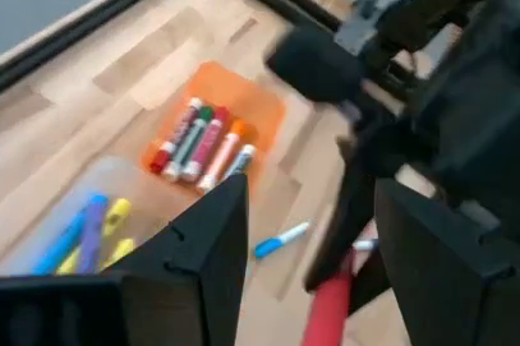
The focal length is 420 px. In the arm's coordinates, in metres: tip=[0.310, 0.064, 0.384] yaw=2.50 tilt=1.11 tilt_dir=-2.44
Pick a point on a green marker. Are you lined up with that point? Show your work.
Green marker: at (175, 165)
Going straight down, the gripper lands: below the picture
Offset right in the picture ≈ 0.004 m
Offset up in the picture ≈ 0.229 m
Picture right, in the arm's axes = (cos(yaw), sin(yaw)) = (cos(2.50), sin(2.50)) = (-0.801, 0.598)
Picture up, in the arm's axes = (-sin(yaw), cos(yaw)) = (-0.598, -0.801)
Move = offset right × picture right + offset up × picture up = 0.004 × (-0.801, 0.598) + 0.229 × (-0.598, -0.801) = (-0.140, -0.181) m
Goal = tip + move = (0.310, 0.064) + (-0.140, -0.181) = (0.170, -0.117) m
Distance to move = √((-0.140)² + (-0.181)²) = 0.229 m
Lined up (within 0.02 m)? 0.229 ≥ 0.02, so no
